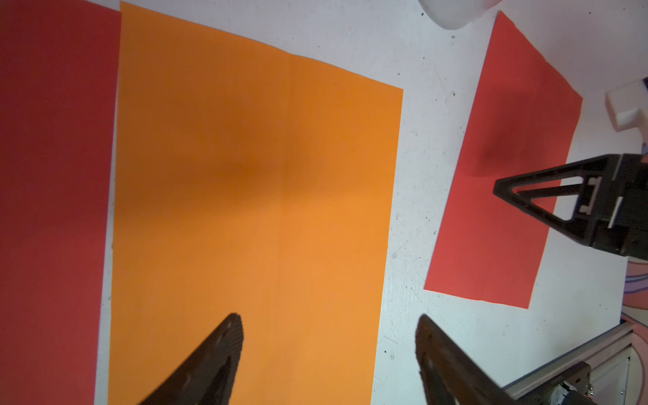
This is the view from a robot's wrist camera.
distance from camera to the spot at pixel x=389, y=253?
22 centimeters

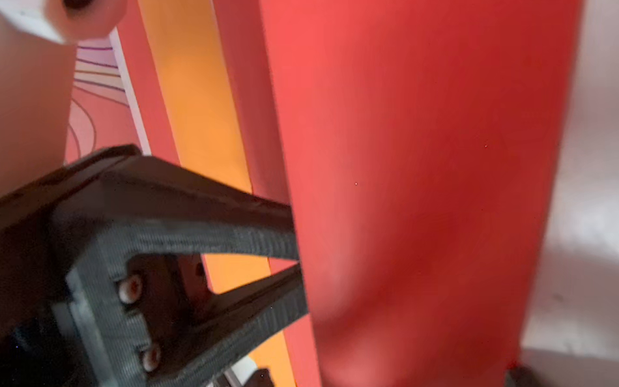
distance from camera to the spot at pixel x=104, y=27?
14 centimeters

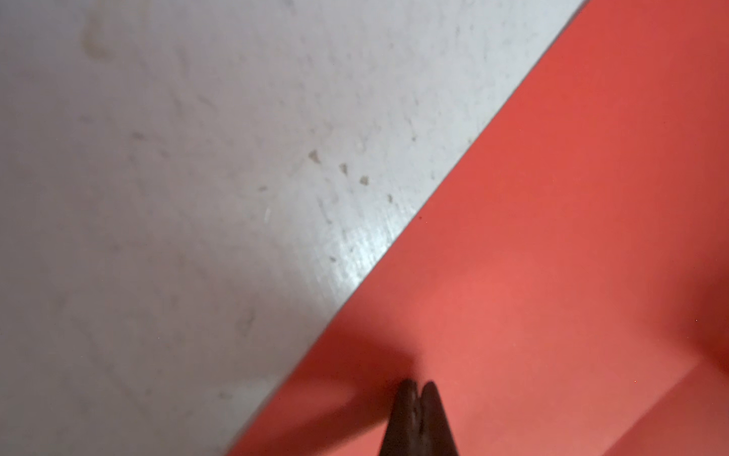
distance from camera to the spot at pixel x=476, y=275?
9 centimeters

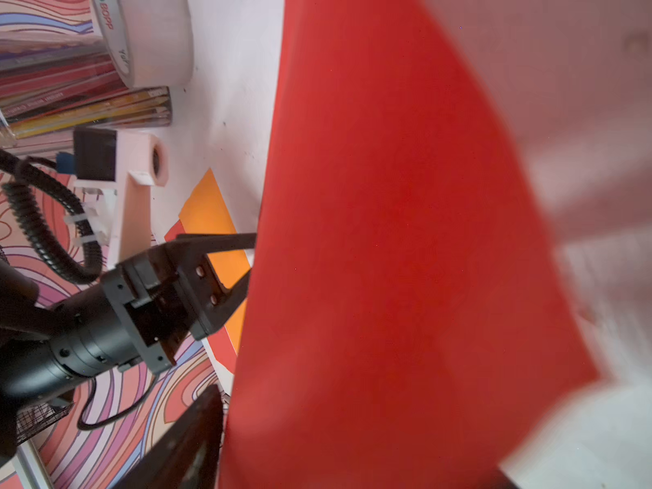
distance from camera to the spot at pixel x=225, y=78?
20 centimeters

